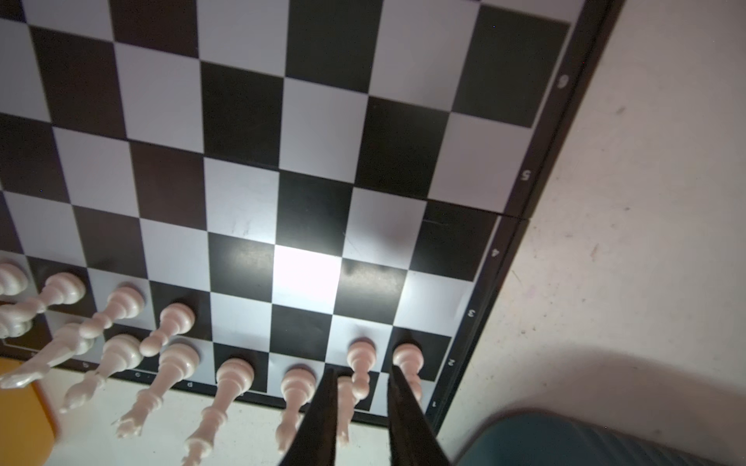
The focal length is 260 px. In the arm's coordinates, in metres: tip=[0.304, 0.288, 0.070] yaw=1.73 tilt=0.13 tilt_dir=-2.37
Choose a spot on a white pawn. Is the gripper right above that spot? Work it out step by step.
White pawn: at (361, 353)
Where the gripper would land: (361, 308)
Error right in the picture ≈ -0.001 m
Error up in the picture ≈ -0.023 m
Picture right, in the arm's axes = (cos(yaw), sin(yaw)) = (cos(1.73), sin(1.73)) = (-0.159, 0.987)
Picture up, in the arm's axes = (-sin(yaw), cos(yaw)) = (-0.987, -0.159)
Move = error right × picture right + error up × picture up = -0.001 × (-0.159, 0.987) + (-0.023) × (-0.987, -0.159) = (0.023, 0.003) m
New position = tip + move = (0.304, 0.288) + (0.023, 0.003) = (0.327, 0.291) m
Length of the move = √(0.023² + 0.003²) = 0.023 m
Lined up (within 0.02 m)? 0.023 ≥ 0.02, so no
